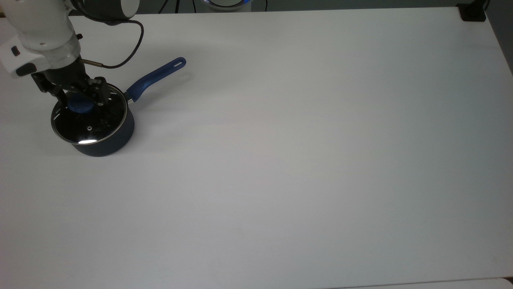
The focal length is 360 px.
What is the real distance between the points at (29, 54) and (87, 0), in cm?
13.9
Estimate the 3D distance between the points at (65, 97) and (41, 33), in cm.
25.9
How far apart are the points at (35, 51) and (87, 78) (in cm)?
13.2
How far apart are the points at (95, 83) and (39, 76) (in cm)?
11.1
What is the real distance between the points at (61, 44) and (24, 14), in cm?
8.3
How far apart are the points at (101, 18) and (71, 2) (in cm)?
5.4
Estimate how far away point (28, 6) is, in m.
0.52
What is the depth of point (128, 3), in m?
0.59
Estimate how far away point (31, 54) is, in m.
0.60
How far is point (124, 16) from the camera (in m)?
0.60
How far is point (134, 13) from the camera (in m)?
0.62
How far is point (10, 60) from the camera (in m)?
0.60
